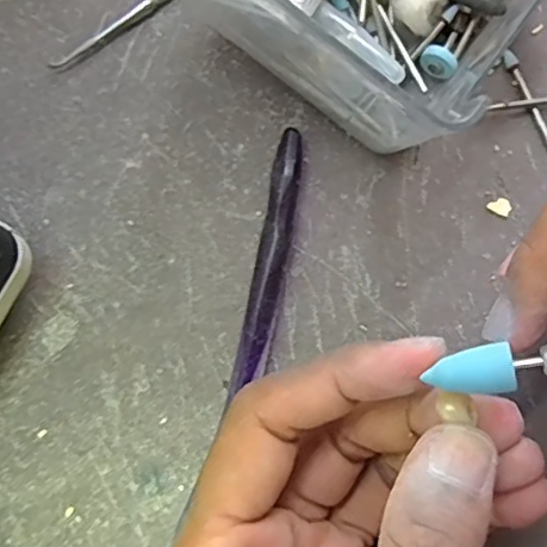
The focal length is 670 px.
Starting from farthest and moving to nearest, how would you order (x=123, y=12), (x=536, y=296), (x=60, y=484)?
(x=123, y=12), (x=60, y=484), (x=536, y=296)

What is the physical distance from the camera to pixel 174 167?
22.0 centimetres

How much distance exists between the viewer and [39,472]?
0.676 feet

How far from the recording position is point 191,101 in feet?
0.733

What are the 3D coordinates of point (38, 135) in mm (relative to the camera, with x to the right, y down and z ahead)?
(-77, -46, 226)

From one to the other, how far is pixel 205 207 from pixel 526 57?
0.382 ft

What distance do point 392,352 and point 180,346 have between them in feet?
0.274

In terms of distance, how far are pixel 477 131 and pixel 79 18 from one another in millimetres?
141

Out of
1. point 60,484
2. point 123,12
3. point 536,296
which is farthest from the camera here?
point 123,12

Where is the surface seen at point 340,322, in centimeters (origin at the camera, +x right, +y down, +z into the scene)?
(2.1, 1.5, 20.5)

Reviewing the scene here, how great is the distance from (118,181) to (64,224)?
0.071 ft

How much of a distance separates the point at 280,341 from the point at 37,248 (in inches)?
3.27

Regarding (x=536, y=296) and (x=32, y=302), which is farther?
(x=32, y=302)

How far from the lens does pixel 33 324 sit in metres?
0.215

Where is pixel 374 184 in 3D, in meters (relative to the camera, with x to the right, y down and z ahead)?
(0.033, -0.029, 0.212)

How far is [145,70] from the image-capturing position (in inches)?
8.96

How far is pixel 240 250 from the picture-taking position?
213 mm

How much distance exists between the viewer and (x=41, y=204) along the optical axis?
22.1 cm

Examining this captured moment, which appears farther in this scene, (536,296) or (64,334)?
(64,334)

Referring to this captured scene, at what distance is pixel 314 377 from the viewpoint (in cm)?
15.0

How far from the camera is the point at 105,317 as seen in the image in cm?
21.3

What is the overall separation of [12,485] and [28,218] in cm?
8.2

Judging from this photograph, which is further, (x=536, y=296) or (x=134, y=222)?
(x=134, y=222)
